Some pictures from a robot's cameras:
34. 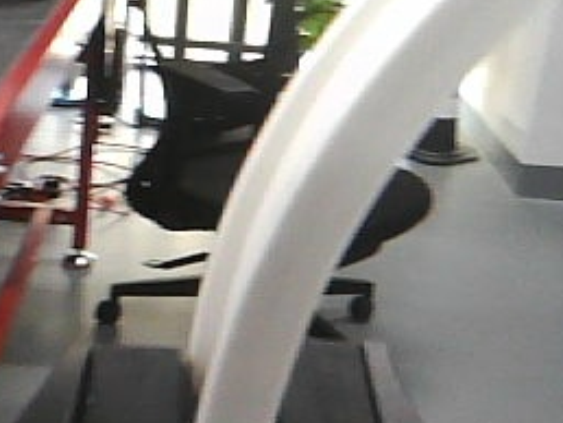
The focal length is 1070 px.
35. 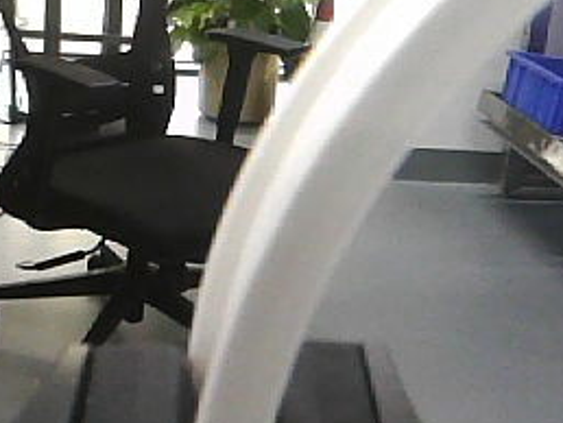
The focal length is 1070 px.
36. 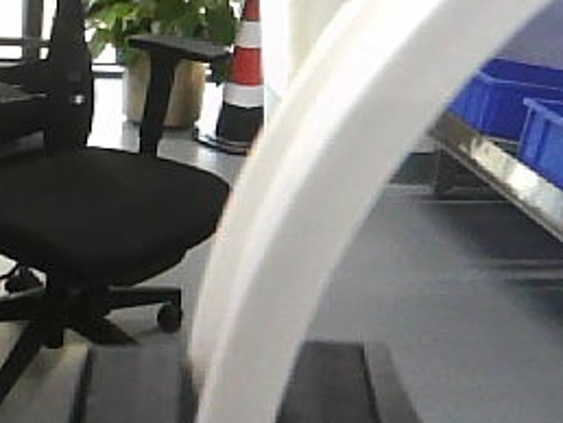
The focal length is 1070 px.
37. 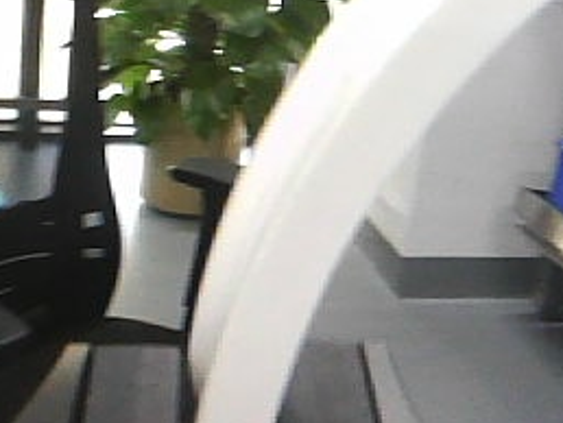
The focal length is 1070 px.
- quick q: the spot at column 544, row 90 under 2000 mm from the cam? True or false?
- False
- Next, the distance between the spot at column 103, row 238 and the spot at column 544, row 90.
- Around 1277 mm
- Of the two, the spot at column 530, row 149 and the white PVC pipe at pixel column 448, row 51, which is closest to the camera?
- The white PVC pipe at pixel column 448, row 51
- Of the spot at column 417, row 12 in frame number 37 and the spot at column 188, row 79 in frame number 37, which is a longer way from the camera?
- The spot at column 188, row 79 in frame number 37
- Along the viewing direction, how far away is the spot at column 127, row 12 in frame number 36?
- Around 3304 mm
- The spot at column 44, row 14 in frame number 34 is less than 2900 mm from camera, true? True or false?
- True
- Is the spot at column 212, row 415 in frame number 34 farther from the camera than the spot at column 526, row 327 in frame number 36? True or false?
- False
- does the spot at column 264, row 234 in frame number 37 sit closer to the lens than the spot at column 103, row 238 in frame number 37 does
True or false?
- True
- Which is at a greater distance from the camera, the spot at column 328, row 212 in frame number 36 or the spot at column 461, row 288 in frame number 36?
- The spot at column 461, row 288 in frame number 36
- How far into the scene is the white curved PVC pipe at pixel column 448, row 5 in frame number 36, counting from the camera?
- Around 80 mm
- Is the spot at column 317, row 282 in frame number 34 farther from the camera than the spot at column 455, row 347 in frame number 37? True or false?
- False
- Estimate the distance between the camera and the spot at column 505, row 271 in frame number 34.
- Around 2821 mm
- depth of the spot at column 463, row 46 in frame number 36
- Around 81 mm
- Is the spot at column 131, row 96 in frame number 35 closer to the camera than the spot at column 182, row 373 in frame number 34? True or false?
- False
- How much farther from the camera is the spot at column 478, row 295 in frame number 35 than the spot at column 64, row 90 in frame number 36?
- 494 mm
